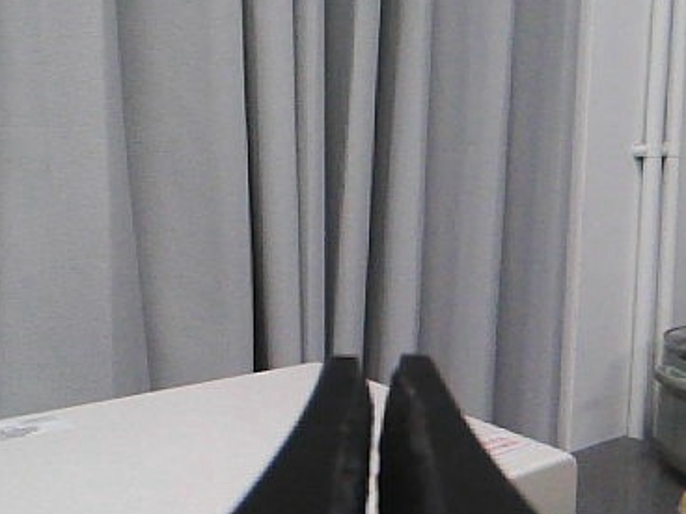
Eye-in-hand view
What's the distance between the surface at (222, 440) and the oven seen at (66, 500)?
The distance is about 9.3 cm.

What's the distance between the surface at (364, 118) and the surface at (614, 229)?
The distance is about 38.9 cm.

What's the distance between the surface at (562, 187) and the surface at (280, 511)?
The distance is about 90.7 cm.

